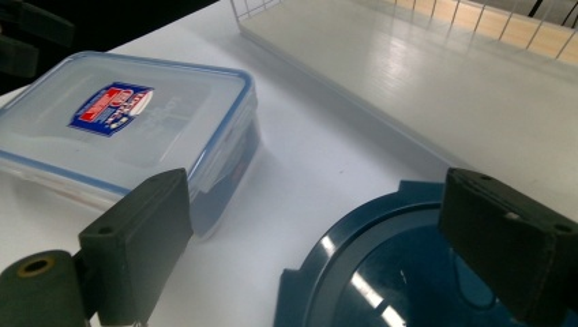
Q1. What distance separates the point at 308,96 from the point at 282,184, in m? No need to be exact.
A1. 0.11 m

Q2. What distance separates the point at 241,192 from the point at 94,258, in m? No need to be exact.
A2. 0.18 m

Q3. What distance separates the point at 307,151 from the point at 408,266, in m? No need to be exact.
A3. 0.15 m

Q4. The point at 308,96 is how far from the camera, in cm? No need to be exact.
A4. 30 cm

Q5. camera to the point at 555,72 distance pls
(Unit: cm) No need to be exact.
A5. 25 cm

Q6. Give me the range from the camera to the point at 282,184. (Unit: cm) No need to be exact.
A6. 24 cm

